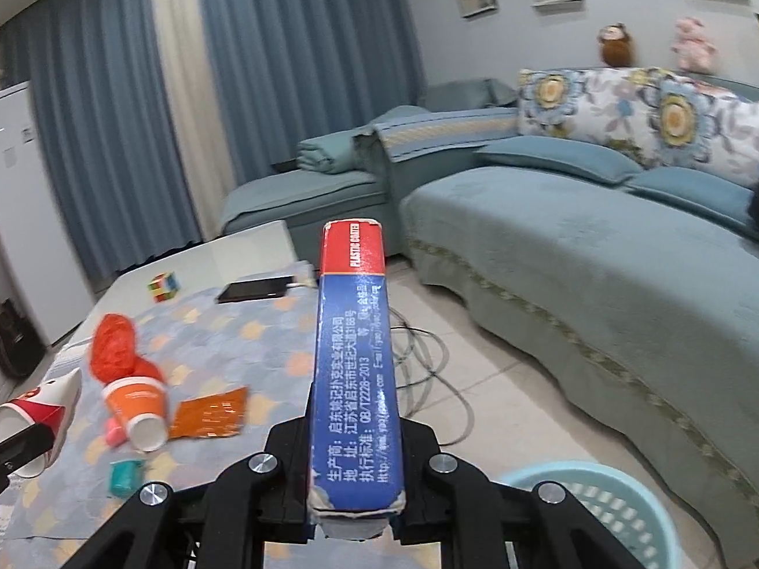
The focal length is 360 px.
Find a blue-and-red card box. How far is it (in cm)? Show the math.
Location: (356, 368)
Endpoints: (313, 382), (395, 377)
Span in pixels = √((395 - 313)² + (382 - 377)²) = 82 px
Real span ≈ 1.8 cm
Distance = focal length · real span / span in pixels = 360 · 1.8 / 82 = 7.9 cm
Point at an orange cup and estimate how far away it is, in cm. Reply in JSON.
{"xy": [136, 403], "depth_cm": 38.8}
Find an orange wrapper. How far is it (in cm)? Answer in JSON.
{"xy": [208, 415], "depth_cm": 41.6}
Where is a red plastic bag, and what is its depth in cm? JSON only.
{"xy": [113, 345], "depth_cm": 44.6}
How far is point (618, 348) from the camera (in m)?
0.555
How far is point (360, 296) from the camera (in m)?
0.093
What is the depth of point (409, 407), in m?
0.894
